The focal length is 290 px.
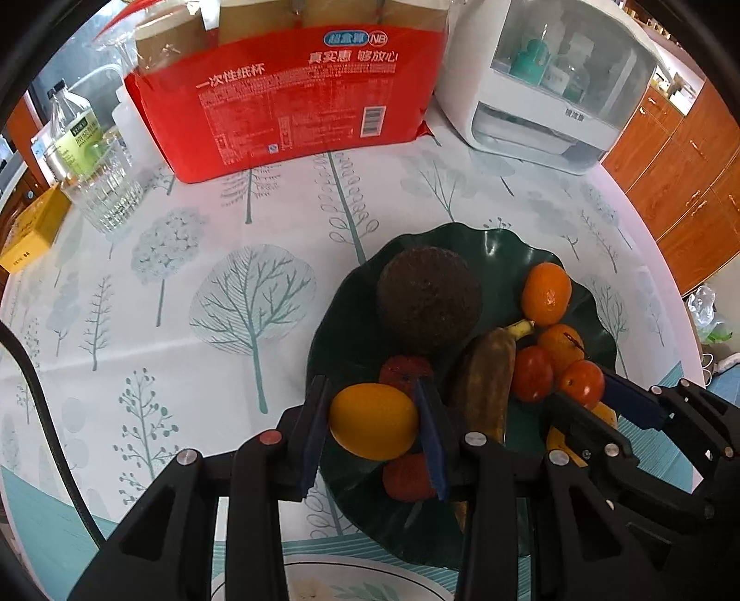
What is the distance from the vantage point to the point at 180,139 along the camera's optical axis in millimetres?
175

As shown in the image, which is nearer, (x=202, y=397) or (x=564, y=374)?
(x=564, y=374)

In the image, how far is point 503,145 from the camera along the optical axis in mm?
284

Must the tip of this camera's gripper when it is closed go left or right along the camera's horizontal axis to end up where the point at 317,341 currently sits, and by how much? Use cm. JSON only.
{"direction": "left", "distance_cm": 2.8}

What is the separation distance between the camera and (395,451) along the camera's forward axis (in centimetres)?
10.2

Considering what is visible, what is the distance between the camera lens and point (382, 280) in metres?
0.151

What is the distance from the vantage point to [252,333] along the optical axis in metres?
0.183

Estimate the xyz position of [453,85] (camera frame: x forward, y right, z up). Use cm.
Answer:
(24.5, 10.1, 26.8)

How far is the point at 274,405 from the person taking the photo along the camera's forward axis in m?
0.166

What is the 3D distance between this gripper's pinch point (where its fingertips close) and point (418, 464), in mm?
50

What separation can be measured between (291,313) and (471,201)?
19.8 cm

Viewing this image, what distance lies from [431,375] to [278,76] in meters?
0.244

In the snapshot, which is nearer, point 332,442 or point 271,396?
point 332,442

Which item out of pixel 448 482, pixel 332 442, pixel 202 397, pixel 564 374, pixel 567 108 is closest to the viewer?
pixel 448 482

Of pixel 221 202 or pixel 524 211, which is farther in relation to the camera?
pixel 524 211

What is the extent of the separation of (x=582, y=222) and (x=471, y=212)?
16.9 cm

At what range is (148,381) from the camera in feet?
0.523

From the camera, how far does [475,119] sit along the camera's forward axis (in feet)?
0.826

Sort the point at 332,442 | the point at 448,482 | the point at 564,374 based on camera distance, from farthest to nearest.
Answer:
1. the point at 332,442
2. the point at 564,374
3. the point at 448,482

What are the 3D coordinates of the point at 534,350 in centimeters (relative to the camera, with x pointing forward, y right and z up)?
(15.8, 10.5, -2.4)

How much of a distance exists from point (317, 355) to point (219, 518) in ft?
0.431

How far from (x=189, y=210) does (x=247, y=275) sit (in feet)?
0.366

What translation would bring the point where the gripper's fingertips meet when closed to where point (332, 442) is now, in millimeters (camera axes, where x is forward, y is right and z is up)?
(10, -19, -35)

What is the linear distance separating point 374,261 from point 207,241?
0.482 feet

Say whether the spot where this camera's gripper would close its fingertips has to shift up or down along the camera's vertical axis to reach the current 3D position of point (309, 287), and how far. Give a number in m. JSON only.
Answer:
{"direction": "up", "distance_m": 0.053}

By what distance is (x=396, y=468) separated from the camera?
13.0 centimetres

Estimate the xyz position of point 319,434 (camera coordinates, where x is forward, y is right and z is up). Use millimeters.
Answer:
(90, -16, -41)
